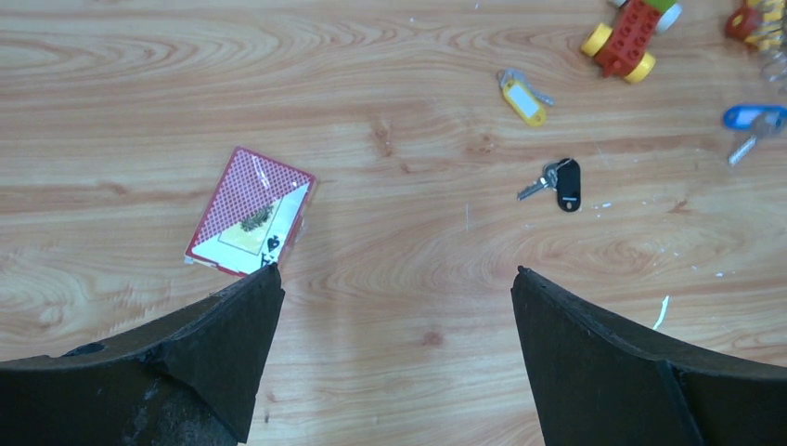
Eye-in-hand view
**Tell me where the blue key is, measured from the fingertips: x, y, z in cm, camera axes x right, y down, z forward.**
(33.1, -12.5, 23.7)

